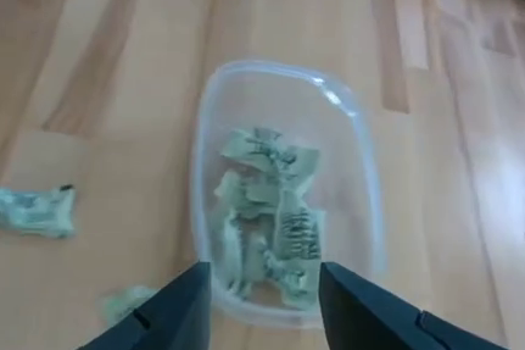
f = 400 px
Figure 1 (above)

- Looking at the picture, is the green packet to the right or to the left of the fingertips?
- left
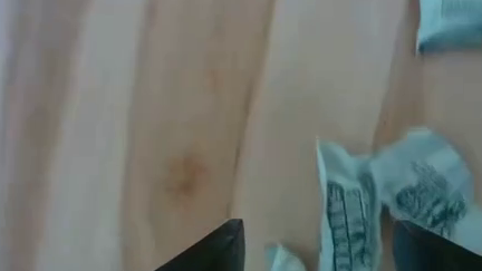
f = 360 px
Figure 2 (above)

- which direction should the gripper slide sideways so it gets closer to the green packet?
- right
